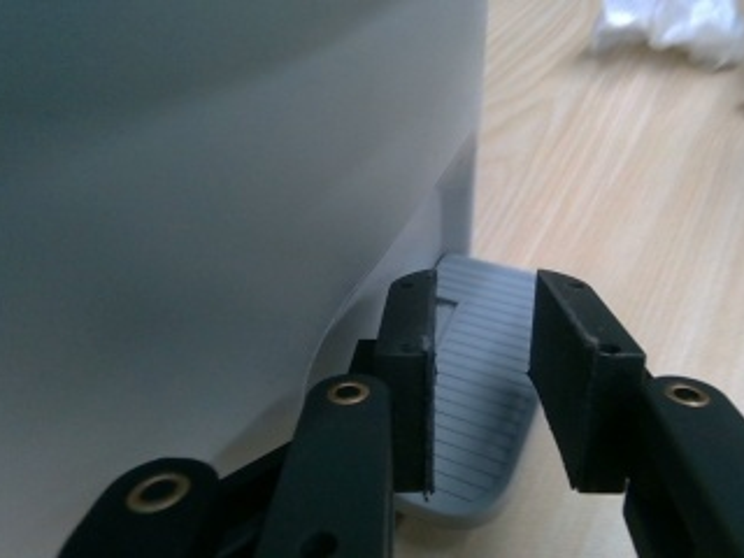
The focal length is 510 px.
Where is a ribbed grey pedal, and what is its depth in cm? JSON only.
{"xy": [477, 394], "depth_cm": 10.7}
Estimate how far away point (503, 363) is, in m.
0.12
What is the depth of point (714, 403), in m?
0.07
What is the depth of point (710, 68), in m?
0.28
